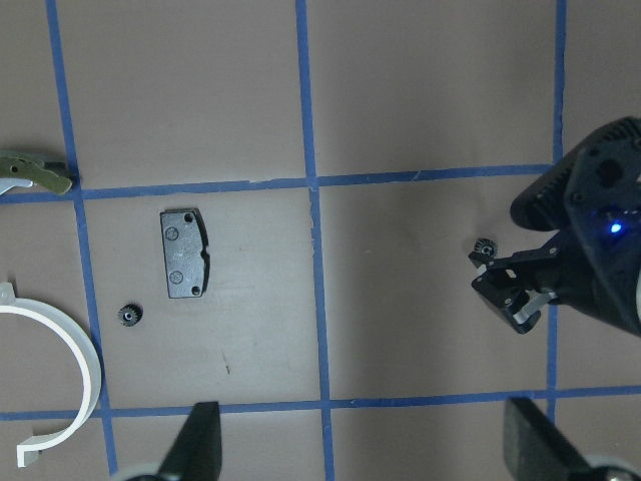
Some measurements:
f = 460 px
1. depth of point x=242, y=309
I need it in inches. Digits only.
19.1
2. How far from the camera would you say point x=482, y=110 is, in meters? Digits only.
0.449
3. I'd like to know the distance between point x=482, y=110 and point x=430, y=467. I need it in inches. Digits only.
15.0
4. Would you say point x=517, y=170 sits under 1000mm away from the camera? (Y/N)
Y
